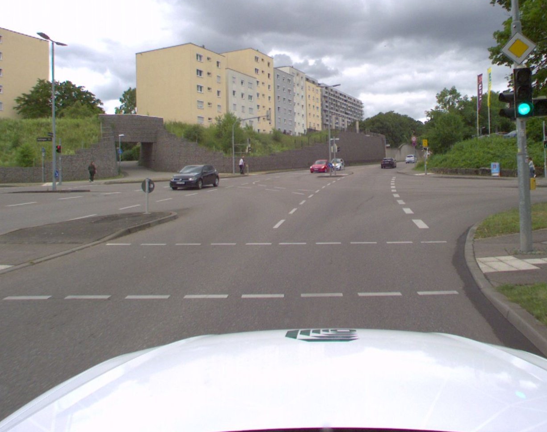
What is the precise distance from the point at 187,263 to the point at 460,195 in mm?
14932

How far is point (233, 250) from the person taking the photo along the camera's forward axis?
8.14 m

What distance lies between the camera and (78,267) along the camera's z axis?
7203mm

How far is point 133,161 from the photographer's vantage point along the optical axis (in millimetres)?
64329

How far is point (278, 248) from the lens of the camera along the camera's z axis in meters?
8.22

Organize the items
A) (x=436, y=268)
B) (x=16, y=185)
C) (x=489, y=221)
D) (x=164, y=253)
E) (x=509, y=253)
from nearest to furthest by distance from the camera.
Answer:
(x=436, y=268)
(x=509, y=253)
(x=164, y=253)
(x=489, y=221)
(x=16, y=185)

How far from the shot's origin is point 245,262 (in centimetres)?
724

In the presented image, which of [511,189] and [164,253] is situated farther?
[511,189]

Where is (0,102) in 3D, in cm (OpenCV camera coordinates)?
(-4252, -1797, 7085)

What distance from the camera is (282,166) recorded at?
57.7m

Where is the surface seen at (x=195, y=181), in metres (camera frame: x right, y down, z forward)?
(-4.43, -2.08, 25.88)

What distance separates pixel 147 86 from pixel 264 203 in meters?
65.3

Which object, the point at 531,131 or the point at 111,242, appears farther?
the point at 531,131

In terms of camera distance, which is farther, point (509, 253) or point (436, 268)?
point (509, 253)

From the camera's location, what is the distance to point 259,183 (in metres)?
30.6

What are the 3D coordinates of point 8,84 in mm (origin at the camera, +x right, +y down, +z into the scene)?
(-41979, -21005, 71717)

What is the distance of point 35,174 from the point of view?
37936 millimetres

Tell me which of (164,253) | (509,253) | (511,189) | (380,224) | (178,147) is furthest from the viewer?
(178,147)

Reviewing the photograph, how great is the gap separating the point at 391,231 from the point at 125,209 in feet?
32.1

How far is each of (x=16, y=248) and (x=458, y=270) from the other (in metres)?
7.89

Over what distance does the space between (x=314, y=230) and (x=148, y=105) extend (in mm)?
71822

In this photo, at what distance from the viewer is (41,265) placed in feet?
24.4

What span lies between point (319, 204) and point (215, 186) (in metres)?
13.5
